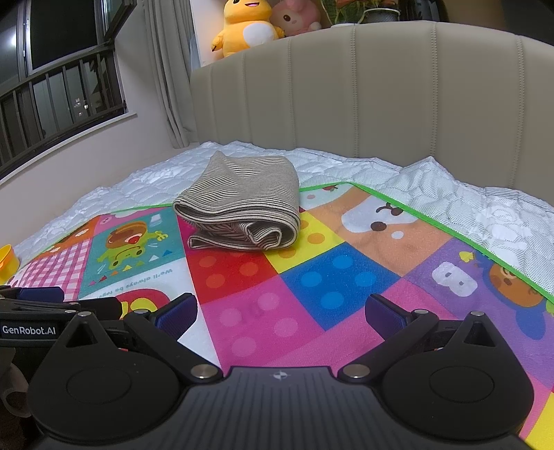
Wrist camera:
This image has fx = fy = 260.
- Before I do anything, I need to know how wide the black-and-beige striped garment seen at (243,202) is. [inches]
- 6.1 inches
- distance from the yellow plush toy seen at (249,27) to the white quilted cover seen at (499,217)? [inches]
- 40.8 inches
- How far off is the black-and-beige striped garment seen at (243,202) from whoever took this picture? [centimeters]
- 31.1 centimeters
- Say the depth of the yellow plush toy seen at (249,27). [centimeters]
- 77.9 centimeters
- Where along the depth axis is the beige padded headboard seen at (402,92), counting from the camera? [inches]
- 16.6 inches
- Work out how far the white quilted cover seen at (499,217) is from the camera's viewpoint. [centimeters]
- 29.7 centimeters
